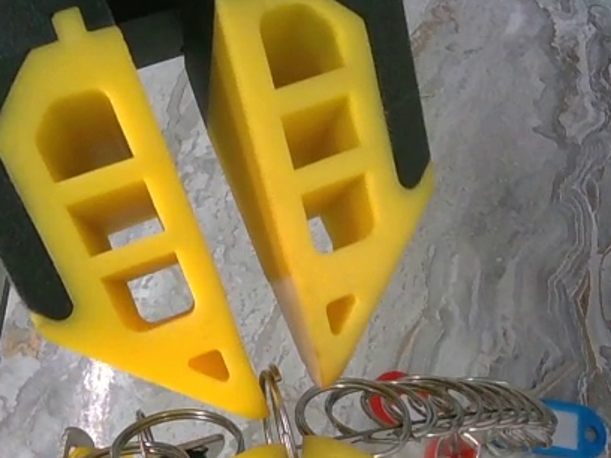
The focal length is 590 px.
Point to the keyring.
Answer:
(280, 407)

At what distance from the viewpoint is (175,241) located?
0.263ft

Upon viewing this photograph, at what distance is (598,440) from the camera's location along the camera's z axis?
230 mm

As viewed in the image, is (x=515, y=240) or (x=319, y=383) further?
(x=515, y=240)

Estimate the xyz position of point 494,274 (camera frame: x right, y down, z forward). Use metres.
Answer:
(0.085, 0.021, 0.264)

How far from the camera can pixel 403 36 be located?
86mm

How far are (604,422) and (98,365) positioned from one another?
0.699ft

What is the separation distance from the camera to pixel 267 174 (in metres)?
0.083

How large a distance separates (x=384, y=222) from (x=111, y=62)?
0.045 meters

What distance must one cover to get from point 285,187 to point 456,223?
0.204 meters

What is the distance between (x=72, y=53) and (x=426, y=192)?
0.177 ft

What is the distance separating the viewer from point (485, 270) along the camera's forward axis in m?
0.265

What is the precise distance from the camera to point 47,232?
0.076m

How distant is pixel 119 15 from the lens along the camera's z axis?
105 millimetres

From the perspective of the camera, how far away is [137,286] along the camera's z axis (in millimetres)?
266

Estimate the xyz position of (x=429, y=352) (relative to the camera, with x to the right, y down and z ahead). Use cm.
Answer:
(5.3, 5.3, 25.0)

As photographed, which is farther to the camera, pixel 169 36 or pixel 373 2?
pixel 169 36

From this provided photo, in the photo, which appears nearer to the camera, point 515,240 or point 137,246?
point 137,246
